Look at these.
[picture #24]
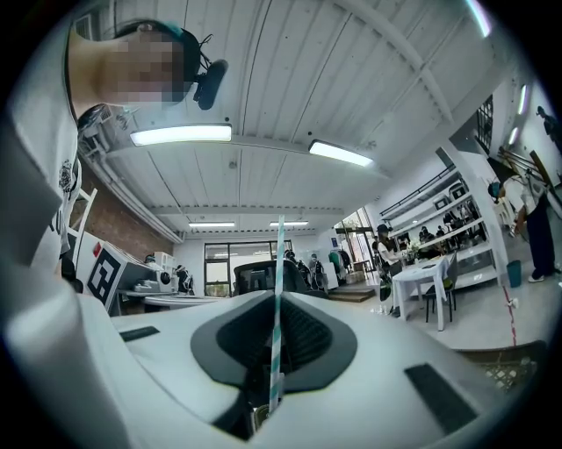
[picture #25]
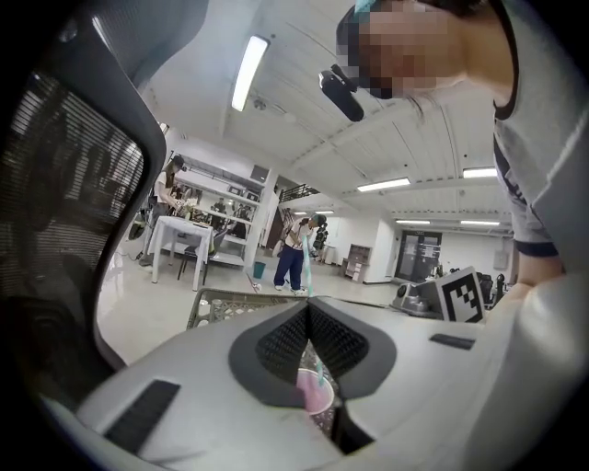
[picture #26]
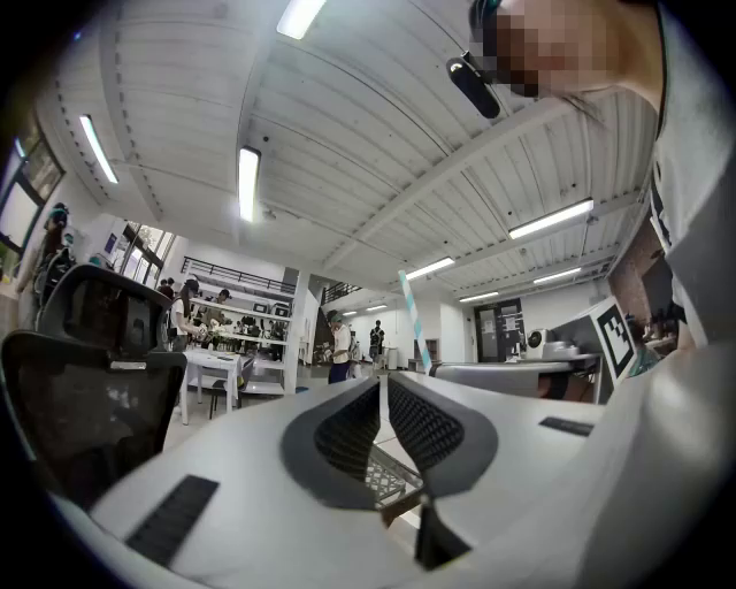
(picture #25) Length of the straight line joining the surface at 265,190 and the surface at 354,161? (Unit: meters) about 1.97 meters
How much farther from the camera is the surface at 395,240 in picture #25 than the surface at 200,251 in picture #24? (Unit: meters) 0.75 meters
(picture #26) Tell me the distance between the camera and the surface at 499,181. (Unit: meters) about 1.45 meters
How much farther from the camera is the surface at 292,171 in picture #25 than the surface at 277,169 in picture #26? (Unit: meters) 1.80 meters
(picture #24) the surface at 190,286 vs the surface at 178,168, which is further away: the surface at 190,286
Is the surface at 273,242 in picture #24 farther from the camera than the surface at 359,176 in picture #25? yes
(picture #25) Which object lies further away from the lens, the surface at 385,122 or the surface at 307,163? the surface at 307,163
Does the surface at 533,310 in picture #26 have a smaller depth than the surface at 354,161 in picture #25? no
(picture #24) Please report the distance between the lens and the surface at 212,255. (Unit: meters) about 4.25 meters
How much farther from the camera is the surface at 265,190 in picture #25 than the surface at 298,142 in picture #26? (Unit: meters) 1.53 meters
